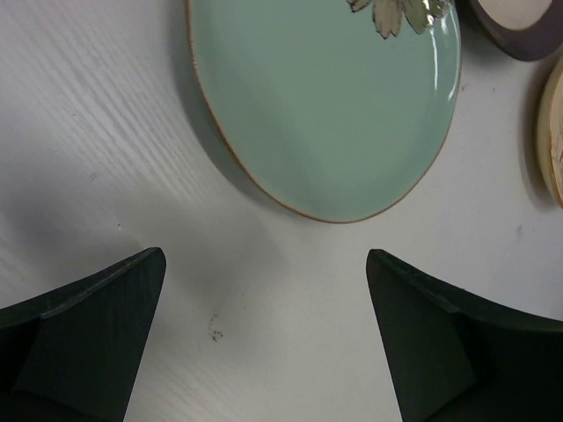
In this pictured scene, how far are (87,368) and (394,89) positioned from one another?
238 mm

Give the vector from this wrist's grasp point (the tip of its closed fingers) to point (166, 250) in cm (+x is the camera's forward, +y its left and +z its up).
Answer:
(2.4, 5.0, 0.0)

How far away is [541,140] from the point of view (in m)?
0.338

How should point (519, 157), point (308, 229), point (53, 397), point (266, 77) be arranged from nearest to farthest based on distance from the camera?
point (53, 397)
point (266, 77)
point (308, 229)
point (519, 157)

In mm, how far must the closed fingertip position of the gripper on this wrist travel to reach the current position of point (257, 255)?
53

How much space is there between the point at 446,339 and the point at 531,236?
39.8 centimetres

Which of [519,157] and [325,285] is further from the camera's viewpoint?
[519,157]

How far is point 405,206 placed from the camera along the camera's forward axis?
0.265 m

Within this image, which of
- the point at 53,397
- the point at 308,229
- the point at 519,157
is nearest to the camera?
the point at 53,397

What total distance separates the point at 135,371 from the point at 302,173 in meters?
0.134

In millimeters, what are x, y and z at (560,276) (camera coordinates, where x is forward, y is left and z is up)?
(451, -376, -80)

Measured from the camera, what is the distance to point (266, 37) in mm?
184

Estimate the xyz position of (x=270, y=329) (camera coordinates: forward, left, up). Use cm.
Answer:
(21.5, 0.4, -7.0)

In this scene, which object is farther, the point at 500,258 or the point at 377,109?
the point at 500,258

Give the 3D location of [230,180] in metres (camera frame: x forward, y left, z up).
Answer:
(0.186, 0.025, 0.019)

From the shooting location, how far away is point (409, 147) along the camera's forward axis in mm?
250

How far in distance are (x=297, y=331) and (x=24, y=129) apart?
0.184 metres

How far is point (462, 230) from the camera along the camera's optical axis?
312 millimetres

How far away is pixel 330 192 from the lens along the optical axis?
216mm

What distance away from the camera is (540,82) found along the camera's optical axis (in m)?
0.347

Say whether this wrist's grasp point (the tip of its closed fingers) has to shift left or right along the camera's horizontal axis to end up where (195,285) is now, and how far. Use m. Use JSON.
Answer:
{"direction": "left", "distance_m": 0.038}

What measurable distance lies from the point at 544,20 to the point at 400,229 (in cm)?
22.8

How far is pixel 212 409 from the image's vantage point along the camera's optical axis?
0.201m

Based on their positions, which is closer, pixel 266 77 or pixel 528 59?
pixel 266 77

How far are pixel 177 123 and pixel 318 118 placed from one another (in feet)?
0.283

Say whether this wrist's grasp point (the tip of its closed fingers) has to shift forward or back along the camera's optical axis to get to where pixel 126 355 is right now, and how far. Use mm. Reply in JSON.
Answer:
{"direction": "back", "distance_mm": 37}

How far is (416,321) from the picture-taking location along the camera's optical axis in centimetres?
9.7
